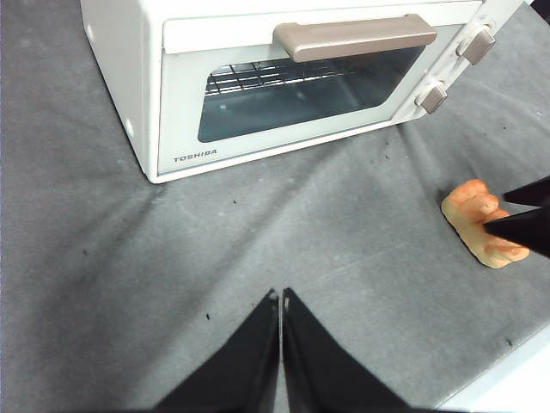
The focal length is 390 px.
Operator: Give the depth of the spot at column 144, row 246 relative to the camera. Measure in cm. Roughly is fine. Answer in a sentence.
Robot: I'd say 35 cm.
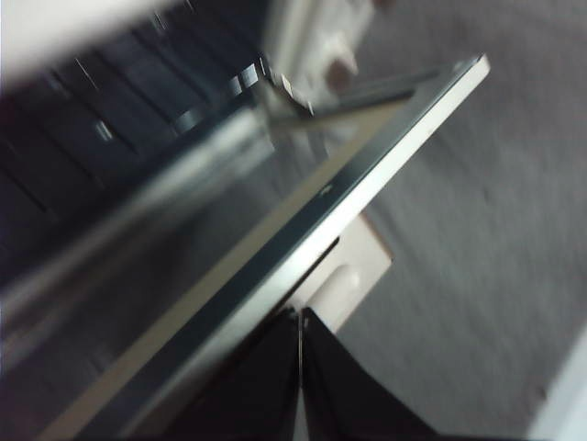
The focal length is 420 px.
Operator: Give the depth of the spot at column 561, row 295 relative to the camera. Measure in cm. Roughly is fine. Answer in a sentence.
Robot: I'd say 34 cm.
